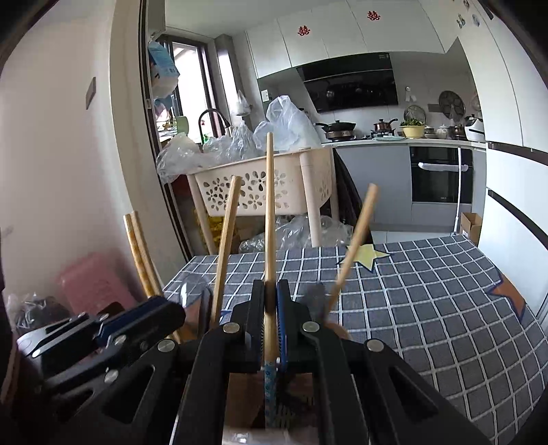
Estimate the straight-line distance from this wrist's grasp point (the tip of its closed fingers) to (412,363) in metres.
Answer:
0.208

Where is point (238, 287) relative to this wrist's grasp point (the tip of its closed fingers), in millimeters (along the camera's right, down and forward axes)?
(-59, 70, 278)

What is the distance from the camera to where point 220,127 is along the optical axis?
6.251 ft

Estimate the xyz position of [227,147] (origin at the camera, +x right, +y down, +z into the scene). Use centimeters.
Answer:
(-13.4, -28.9, 65.4)

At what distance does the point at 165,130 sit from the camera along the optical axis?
1.093m

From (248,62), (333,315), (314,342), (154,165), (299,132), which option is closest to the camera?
(314,342)

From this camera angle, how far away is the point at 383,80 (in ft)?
4.299

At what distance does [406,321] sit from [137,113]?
0.839m

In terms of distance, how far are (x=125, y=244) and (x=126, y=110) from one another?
0.504m

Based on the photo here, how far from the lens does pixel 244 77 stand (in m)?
1.727

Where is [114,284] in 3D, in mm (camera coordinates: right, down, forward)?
(-707, 233, 759)

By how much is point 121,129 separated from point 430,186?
1.889 m

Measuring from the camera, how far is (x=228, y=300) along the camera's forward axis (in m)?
0.372

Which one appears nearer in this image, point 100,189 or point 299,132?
point 299,132

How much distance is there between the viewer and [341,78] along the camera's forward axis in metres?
1.470

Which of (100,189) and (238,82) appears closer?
(100,189)

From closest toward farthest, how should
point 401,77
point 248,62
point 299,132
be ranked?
point 299,132, point 401,77, point 248,62

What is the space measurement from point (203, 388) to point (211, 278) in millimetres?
433

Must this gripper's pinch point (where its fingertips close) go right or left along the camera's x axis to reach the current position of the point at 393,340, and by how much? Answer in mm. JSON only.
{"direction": "right", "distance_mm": 161}

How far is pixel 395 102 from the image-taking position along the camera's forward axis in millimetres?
1433

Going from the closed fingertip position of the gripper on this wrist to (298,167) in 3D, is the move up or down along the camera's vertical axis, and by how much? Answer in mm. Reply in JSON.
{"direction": "up", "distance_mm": 178}

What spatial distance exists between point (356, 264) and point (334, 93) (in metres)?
1.976

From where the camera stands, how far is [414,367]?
16.2cm

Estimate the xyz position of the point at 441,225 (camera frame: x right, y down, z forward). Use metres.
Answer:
(1.428, -0.067, 1.299)

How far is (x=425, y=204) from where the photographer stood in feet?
4.346

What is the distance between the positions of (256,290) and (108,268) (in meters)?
0.987

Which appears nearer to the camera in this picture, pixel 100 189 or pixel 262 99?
pixel 100 189
